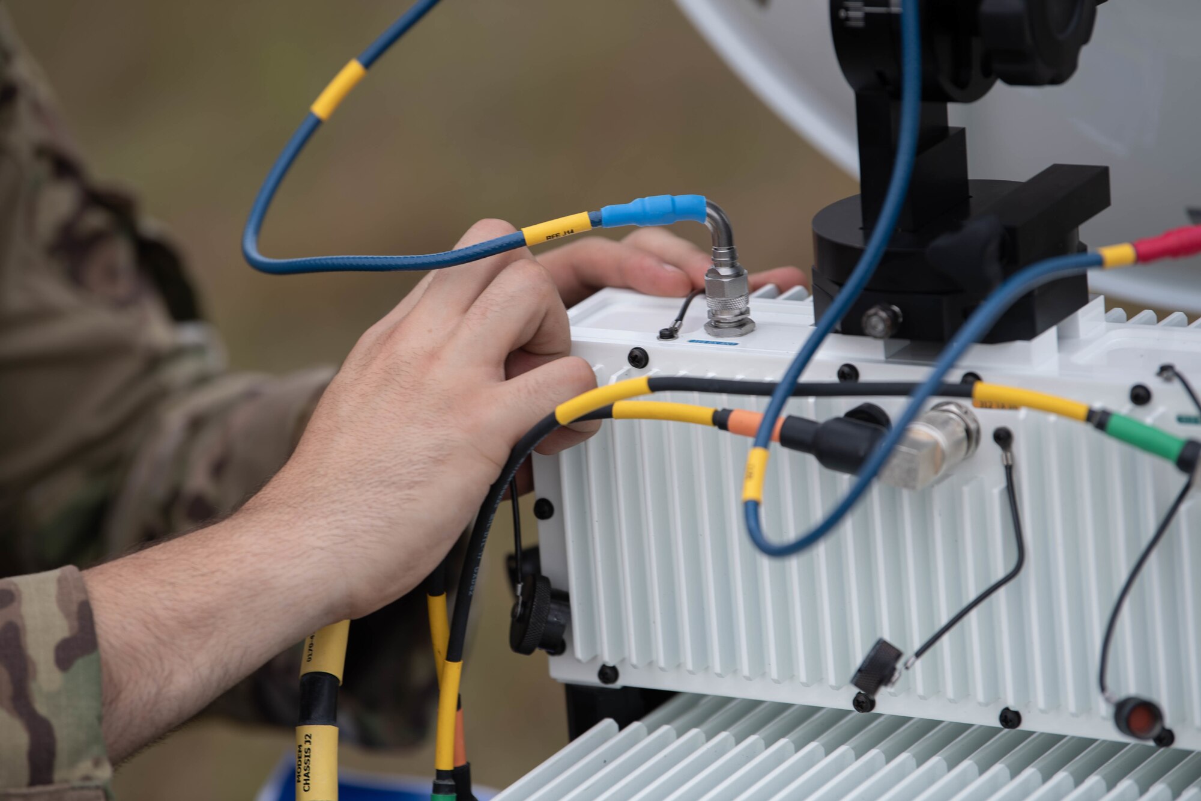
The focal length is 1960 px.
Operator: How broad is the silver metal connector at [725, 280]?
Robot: about 0.7 inches
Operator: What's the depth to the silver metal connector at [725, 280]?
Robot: about 33.3 inches
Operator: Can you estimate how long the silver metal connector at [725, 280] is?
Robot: about 2.3 inches
